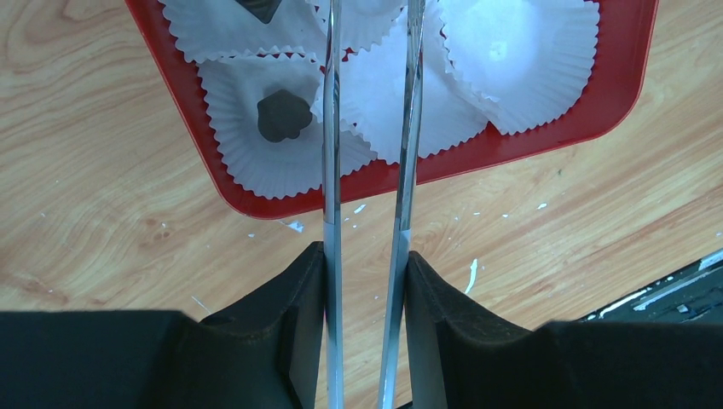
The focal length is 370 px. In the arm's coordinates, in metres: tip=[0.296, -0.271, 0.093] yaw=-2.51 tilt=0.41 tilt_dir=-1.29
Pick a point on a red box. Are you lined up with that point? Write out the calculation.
Red box: at (610, 93)
Going straight down, the gripper lands at: (348, 175)
Error right in the image: about 0.117 m
Error up in the image: about 0.055 m
Image right, in the arm's axes = (cos(yaw), sin(yaw)) = (cos(-2.51), sin(-2.51)) = (-0.807, -0.590)
Image up, in the arm's axes = (-sin(yaw), cos(yaw)) = (0.590, -0.807)
Move = error right * image right + error up * image up = 0.117 * (-0.807, -0.590) + 0.055 * (0.590, -0.807) = (-0.062, -0.113) m
New position = tip + move = (0.296, -0.271) + (-0.062, -0.113) = (0.234, -0.384) m
Distance to move = sqrt((-0.062)^2 + (-0.113)^2) = 0.129 m
Lined up (within 0.02 m)? 0.129 >= 0.02, so no
